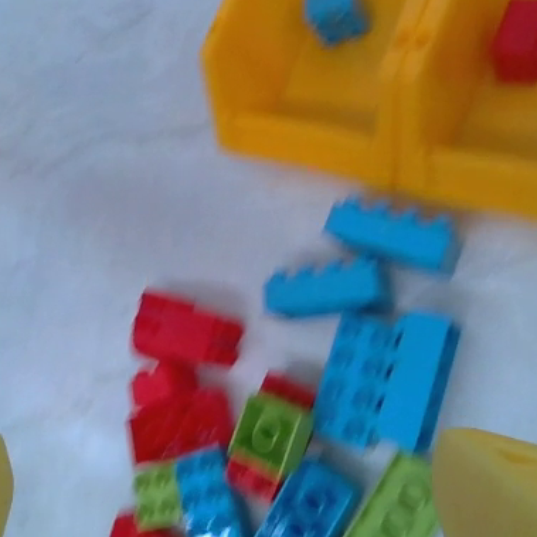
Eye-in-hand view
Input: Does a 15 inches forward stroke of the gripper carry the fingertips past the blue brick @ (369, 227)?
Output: Yes
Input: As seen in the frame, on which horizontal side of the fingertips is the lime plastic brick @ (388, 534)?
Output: Right
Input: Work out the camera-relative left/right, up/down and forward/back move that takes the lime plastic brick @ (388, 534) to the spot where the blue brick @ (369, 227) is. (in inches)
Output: Left by 0.1 inches; up by 5.8 inches; forward by 1.1 inches
